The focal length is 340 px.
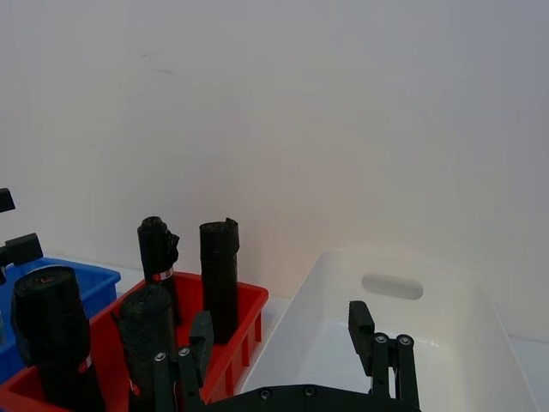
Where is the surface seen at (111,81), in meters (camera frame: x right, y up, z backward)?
(-0.259, 0.202, -0.540)

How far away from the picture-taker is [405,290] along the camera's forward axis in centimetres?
45.6

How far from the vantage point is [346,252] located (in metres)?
0.469

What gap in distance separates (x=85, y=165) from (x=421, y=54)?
567 millimetres

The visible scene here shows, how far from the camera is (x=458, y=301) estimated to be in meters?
0.425

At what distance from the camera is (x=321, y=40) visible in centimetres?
43.4

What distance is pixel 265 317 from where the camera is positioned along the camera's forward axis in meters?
0.517

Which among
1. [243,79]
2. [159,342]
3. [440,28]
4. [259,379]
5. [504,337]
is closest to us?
[159,342]

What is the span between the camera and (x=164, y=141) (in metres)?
0.544

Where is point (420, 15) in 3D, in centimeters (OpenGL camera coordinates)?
(17.5, 22.5, -39.4)

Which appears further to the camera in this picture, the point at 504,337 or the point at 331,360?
the point at 331,360

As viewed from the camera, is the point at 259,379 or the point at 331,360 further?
the point at 331,360

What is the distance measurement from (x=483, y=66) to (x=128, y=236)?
0.606m

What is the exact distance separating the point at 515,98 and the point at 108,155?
0.603 metres

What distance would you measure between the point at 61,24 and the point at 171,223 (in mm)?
364

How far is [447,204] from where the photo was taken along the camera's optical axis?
1.468ft

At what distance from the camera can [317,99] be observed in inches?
17.99

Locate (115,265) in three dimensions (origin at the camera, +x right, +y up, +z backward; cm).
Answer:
(-30.6, -11.5, -65.5)

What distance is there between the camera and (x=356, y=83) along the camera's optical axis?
0.437 meters

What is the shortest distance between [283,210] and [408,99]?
23.0 centimetres

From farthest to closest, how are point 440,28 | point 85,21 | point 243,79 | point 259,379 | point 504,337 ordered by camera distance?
1. point 85,21
2. point 243,79
3. point 440,28
4. point 504,337
5. point 259,379

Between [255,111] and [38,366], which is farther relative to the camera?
[255,111]

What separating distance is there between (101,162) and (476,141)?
58.3 centimetres
